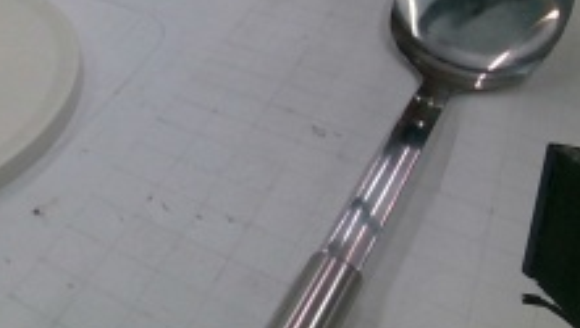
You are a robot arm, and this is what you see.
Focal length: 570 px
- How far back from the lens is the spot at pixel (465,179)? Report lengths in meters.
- It's about 0.291 m away.
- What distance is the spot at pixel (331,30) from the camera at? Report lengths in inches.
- That's 14.4 in.
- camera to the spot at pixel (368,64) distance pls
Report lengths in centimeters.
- Close to 34.5 cm.
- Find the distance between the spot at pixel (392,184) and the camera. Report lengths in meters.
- About 0.283 m from the camera.
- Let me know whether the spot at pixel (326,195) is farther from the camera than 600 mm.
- No
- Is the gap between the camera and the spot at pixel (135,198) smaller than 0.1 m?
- No
